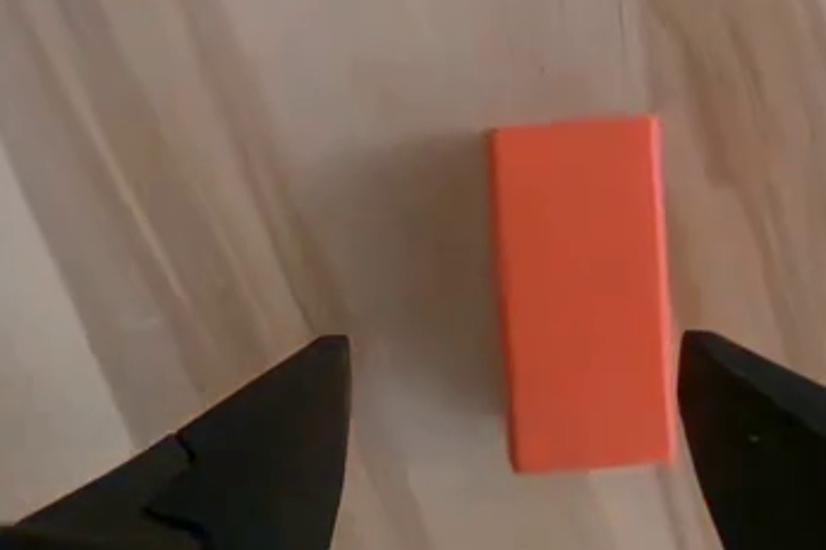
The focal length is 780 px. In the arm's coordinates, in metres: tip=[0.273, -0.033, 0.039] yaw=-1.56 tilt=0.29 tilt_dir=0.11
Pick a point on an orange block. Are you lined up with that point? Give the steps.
Orange block: pixel (580, 292)
Going straight down, the gripper lands at: (519, 332)
Offset right in the picture ≈ 0.010 m
Offset up in the picture ≈ 0.007 m
Picture right, in the arm's axes = (cos(yaw), sin(yaw)) = (cos(-1.56), sin(-1.56)) = (0.011, -1.000)
Picture up, in the arm's axes = (-sin(yaw), cos(yaw)) = (1.000, 0.011)
Move = offset right * picture right + offset up * picture up = 0.010 * (0.011, -1.000) + 0.007 * (1.000, 0.011) = (0.007, -0.010) m
New position = tip + move = (0.273, -0.033) + (0.007, -0.010) = (0.280, -0.043) m
Length of the move = sqrt(0.007^2 + (-0.010)^2) = 0.012 m
Lined up (within 0.02 m)? 0.012 < 0.02, so yes
